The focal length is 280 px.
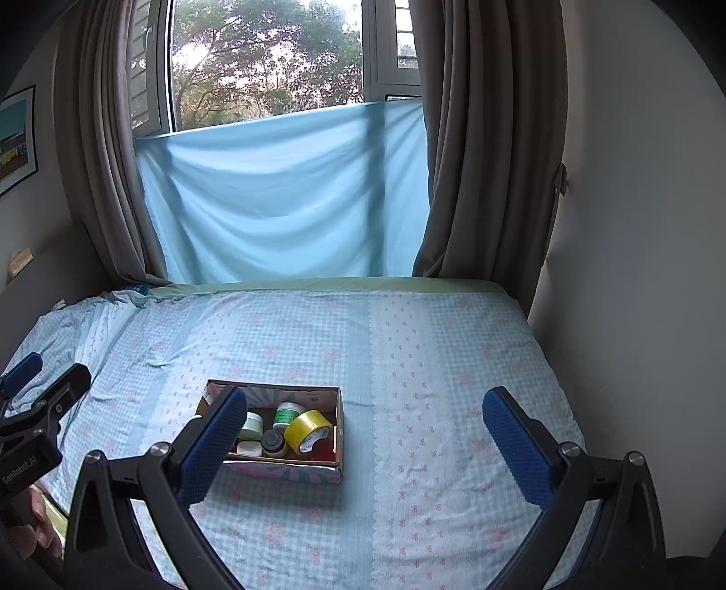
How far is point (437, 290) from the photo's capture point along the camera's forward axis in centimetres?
91.9

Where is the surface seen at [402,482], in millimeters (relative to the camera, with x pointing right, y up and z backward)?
(77, -342, -470)

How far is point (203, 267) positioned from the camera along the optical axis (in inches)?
47.98

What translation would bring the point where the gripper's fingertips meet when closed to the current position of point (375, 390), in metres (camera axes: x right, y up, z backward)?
(0.027, -0.159, -0.514)

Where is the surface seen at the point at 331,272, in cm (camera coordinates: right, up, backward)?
(-14.1, 16.0, -122.7)

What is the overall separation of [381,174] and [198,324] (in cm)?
85.1

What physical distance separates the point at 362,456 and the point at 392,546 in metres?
0.206

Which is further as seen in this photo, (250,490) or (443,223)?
(443,223)

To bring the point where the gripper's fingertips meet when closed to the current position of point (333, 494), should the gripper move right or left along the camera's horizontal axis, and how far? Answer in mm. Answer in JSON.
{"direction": "left", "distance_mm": 59}

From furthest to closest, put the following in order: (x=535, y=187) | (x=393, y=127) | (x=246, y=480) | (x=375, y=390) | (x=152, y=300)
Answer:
(x=152, y=300)
(x=393, y=127)
(x=535, y=187)
(x=375, y=390)
(x=246, y=480)

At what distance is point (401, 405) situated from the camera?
610mm

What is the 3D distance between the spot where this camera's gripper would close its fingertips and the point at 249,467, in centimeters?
48.3

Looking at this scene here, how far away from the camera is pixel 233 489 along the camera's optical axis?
445mm

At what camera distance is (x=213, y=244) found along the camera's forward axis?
1137 mm

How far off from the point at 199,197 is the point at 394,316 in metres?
0.966

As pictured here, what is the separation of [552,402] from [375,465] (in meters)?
0.472

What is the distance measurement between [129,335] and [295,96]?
108.5 centimetres

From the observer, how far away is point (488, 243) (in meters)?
0.902

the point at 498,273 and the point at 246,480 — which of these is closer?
the point at 246,480

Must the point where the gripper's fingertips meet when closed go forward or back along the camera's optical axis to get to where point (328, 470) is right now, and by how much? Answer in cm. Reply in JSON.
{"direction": "forward", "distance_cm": 30.3}

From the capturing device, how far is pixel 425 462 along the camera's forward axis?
49.9 centimetres

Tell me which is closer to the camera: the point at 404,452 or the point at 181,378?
the point at 404,452

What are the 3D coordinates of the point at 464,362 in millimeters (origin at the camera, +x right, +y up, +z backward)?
(267, -140, -689)

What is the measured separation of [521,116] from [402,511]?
3.342ft

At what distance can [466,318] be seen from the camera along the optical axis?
0.809m

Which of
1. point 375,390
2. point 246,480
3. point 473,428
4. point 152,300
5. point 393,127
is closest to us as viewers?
point 246,480

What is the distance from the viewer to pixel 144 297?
936mm
